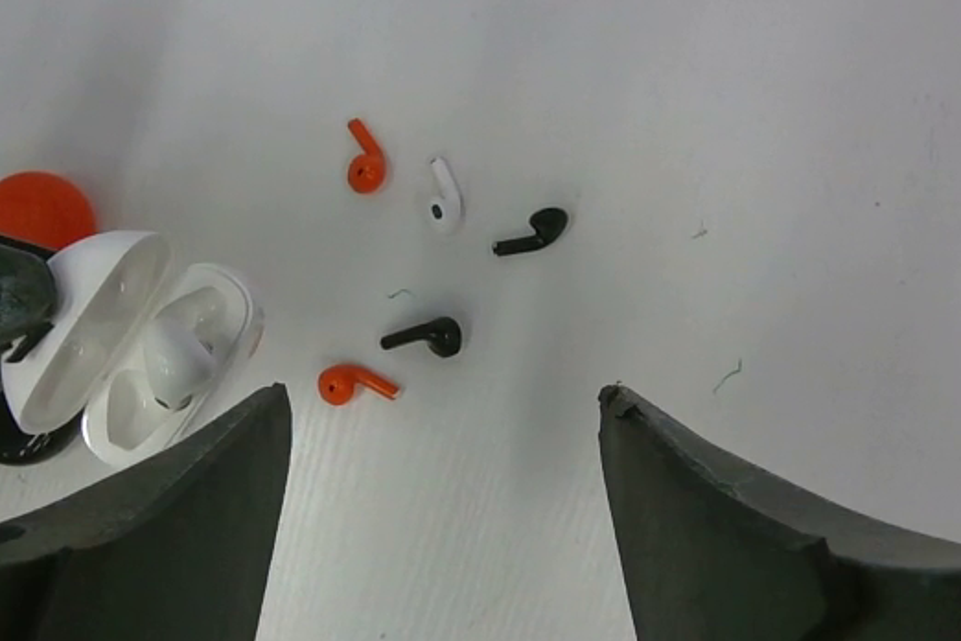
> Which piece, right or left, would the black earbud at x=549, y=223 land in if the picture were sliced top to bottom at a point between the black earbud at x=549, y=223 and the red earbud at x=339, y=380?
right
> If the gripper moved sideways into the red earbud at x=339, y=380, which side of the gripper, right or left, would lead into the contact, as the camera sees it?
left
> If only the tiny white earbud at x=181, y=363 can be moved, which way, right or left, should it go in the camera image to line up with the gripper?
right
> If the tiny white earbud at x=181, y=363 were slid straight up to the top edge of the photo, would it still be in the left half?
yes
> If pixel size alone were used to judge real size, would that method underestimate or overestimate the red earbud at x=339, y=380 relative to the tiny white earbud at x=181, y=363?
underestimate
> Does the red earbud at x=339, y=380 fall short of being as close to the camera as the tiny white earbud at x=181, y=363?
yes
